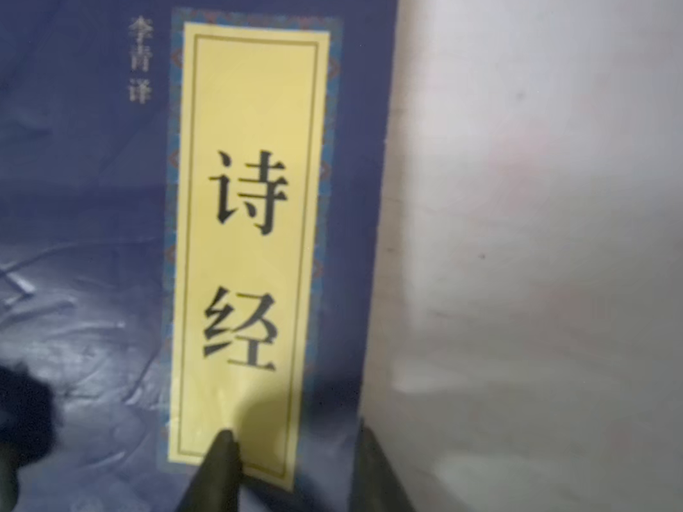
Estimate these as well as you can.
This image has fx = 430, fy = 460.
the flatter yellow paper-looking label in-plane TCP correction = left 1 cm; up 4 cm
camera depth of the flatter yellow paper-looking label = 9 cm
